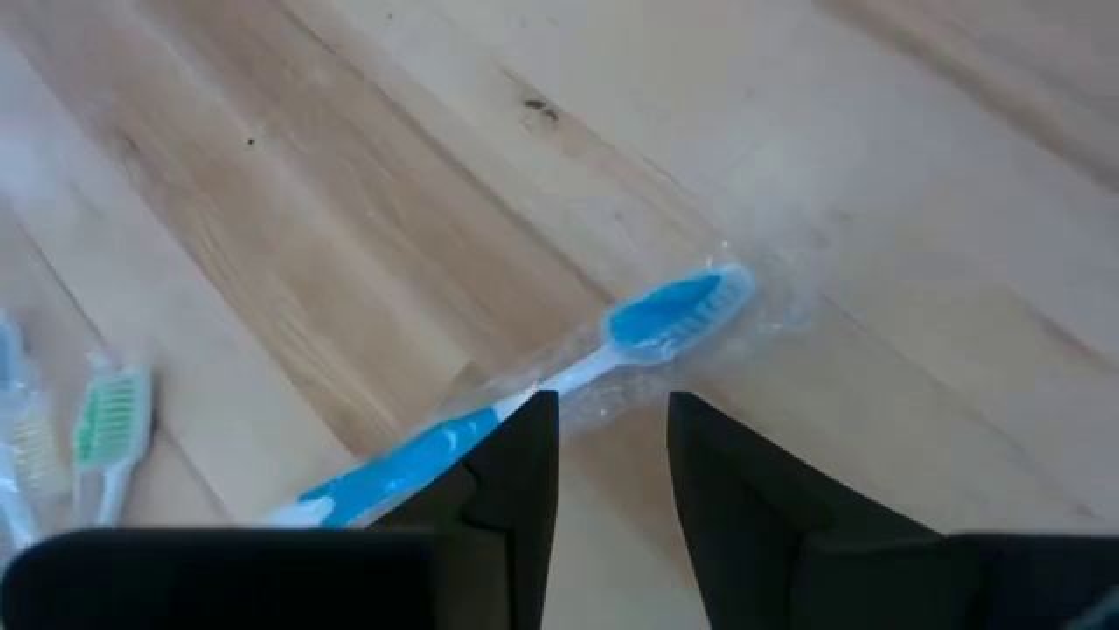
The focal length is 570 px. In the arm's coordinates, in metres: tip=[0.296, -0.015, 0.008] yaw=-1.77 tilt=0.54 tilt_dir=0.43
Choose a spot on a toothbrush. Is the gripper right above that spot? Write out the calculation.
Toothbrush: at (114, 422)
Going straight down, the gripper lands at: (637, 403)
Offset right in the image ≈ -0.161 m
Offset up in the image ≈ -0.010 m
Image right, in the arm's axes = (cos(yaw), sin(yaw)) = (cos(-1.77), sin(-1.77)) = (-0.198, -0.980)
Image up, in the arm's axes = (-sin(yaw), cos(yaw)) = (0.980, -0.198)
Move = offset right · image right + offset up · image up = -0.161 · (-0.198, -0.980) + (-0.010) · (0.980, -0.198) = (0.022, 0.160) m
New position = tip + move = (0.296, -0.015) + (0.022, 0.160) = (0.318, 0.145) m
Distance to move = √(0.022² + 0.160²) = 0.162 m
Lined up (within 0.02 m)? 0.162 ≥ 0.02, so no
